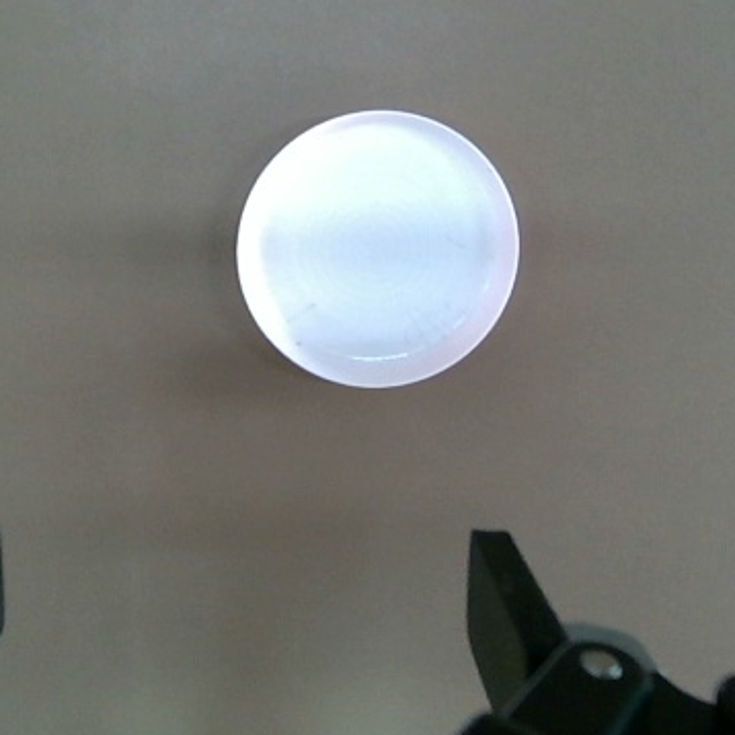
to reach the white plate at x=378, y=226 the gripper should move how much each direction in its frame Answer: Right: 7.1 cm; up: 3.8 cm; forward: 37.8 cm
